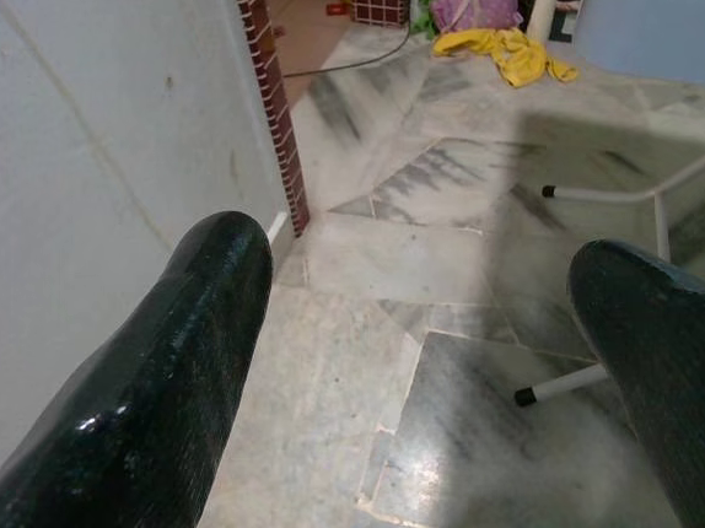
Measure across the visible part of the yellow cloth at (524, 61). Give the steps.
True size ≈ 36.5 cm
Endpoints: (453, 32), (570, 80)
Apparent size = sqrt((570 - 453)^2 + (80 - 32)^2) = 126 px
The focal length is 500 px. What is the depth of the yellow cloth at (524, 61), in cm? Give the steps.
Distance = focal length * true size / apparent size = 500 * 36.5 / 126 = 144.8 cm
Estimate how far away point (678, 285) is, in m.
0.077
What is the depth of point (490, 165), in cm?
116.9
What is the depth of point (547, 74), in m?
1.402
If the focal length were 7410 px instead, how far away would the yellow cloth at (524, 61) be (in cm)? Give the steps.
Distance = focal length * true size / apparent size = 7410 * 36.5 / 126 = 2146.5 cm
